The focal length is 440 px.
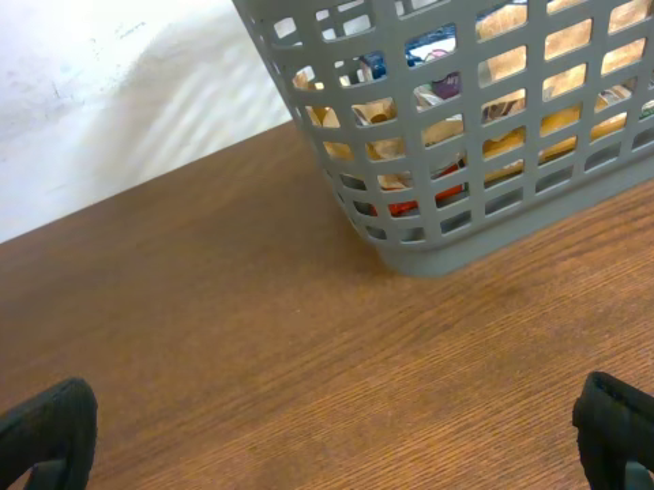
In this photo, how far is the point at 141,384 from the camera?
1.098ft

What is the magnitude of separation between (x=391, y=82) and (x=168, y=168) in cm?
47.6

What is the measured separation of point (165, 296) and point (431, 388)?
10.16 inches

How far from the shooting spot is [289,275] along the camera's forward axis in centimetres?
37.2

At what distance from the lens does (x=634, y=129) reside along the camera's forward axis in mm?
272

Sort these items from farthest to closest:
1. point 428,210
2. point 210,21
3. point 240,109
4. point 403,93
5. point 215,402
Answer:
point 240,109 > point 210,21 > point 215,402 > point 428,210 > point 403,93

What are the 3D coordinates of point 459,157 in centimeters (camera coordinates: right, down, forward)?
(7.8, -5.1, 25.4)

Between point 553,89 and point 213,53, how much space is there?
1.409 ft

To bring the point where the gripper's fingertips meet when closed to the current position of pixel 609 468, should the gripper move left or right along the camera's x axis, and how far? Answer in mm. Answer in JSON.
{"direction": "right", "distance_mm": 48}

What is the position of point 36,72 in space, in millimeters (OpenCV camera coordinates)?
(-326, -194, 516)

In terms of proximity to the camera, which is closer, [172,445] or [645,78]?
[645,78]

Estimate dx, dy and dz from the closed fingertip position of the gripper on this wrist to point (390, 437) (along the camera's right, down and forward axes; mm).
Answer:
(30, 73, 147)

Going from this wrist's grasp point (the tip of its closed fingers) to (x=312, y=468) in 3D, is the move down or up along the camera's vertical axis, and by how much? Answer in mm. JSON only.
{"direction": "down", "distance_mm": 90}

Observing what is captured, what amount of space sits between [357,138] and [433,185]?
55 millimetres

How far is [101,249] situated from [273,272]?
0.24 m

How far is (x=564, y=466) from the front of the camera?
0.665 ft

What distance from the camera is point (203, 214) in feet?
1.63

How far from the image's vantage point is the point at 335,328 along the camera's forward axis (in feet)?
1.02

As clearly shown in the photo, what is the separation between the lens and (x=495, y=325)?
0.27 metres

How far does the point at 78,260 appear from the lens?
1.665 feet

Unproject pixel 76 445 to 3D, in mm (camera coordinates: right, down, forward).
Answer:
(-44, 35, 80)

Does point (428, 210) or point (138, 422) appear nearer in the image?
point (428, 210)

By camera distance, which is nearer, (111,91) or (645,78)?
(645,78)

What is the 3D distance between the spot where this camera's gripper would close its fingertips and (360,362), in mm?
196

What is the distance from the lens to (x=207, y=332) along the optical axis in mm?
352

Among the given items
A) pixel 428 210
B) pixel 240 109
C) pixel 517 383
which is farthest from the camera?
pixel 240 109

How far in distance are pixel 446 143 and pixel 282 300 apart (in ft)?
0.59
